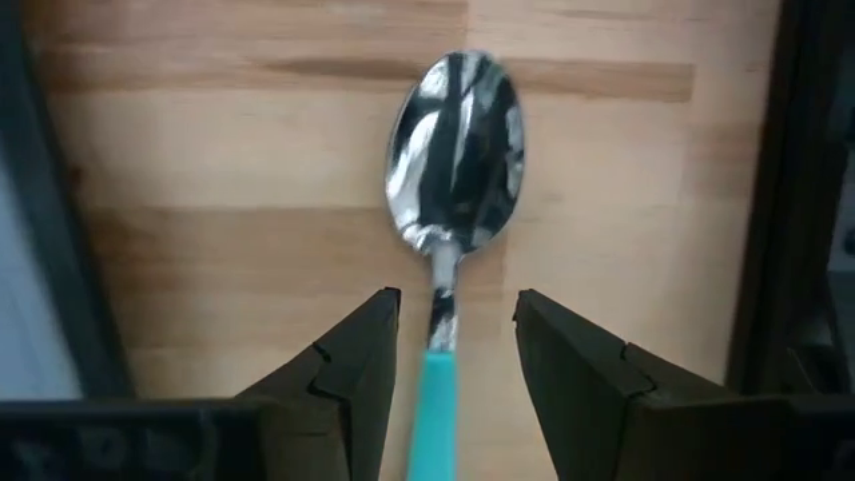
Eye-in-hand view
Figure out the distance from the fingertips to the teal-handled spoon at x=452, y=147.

4.3cm

